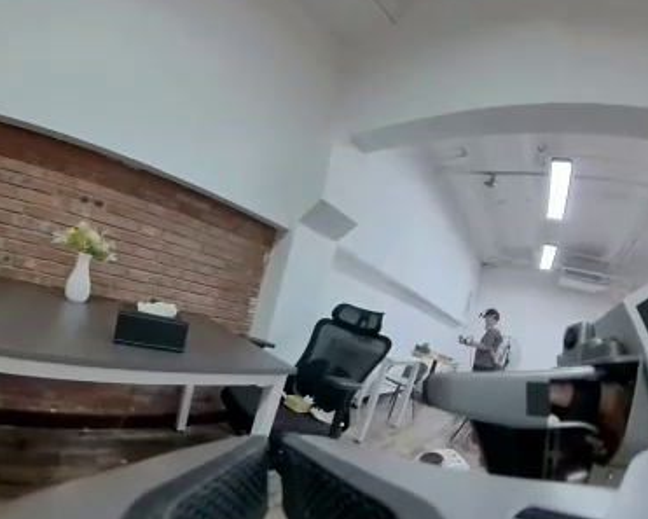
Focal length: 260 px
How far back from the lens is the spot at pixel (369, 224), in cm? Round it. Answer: 242 cm
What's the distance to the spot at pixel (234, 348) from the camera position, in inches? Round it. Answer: 37 in
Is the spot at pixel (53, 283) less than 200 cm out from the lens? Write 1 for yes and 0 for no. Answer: 1
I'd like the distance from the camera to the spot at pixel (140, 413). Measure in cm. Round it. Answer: 111 cm
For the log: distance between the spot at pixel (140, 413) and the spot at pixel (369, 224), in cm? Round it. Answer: 229 cm
